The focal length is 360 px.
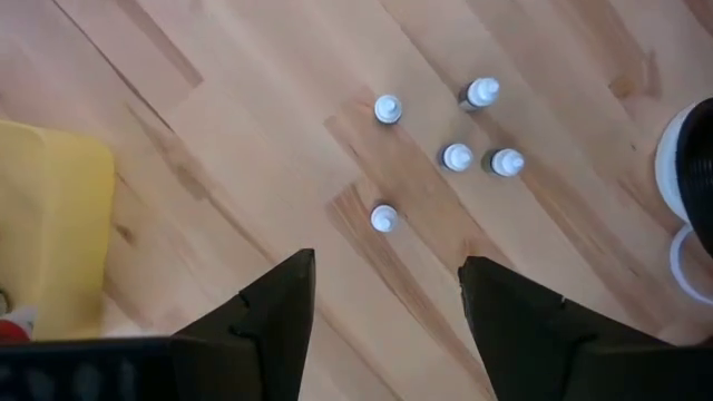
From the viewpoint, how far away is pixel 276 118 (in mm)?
267

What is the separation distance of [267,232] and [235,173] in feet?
0.167

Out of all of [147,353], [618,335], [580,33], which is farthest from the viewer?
[580,33]

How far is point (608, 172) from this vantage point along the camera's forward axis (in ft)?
0.885

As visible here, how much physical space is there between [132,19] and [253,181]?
144mm

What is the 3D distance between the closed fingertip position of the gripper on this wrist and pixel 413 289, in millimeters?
184

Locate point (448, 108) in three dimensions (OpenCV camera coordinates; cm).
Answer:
(6.5, -7.0, 26.5)

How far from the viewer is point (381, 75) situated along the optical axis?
262 mm

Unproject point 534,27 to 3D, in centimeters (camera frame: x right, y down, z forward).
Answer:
(12.5, -12.7, 25.6)

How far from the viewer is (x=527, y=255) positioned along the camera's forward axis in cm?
27.9

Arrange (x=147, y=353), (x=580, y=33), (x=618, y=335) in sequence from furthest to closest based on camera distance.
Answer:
1. (x=580, y=33)
2. (x=618, y=335)
3. (x=147, y=353)

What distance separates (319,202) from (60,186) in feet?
0.533

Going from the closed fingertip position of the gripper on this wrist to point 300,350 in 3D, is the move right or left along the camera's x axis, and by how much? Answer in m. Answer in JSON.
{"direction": "left", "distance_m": 0.025}

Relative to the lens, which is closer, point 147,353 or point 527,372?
point 147,353

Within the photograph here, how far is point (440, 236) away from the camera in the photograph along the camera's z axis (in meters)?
0.278

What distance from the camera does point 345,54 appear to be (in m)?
0.260

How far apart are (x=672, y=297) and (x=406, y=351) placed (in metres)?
0.215

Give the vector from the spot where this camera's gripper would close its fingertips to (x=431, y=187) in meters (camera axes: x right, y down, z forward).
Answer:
(0.044, -0.031, 0.163)

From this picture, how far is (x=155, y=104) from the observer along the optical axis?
10.46 inches

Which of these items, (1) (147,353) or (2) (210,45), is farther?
(2) (210,45)

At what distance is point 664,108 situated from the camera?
263 millimetres

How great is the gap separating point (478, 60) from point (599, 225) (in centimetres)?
15.7

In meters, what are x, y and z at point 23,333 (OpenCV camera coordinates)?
(-0.211, 0.082, 0.225)

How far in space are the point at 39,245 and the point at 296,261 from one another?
0.300 meters

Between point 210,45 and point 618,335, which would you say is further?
point 210,45

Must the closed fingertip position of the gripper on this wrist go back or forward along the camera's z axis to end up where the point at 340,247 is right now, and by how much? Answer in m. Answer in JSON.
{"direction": "forward", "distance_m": 0.170}

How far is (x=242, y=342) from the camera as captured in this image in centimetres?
5.6
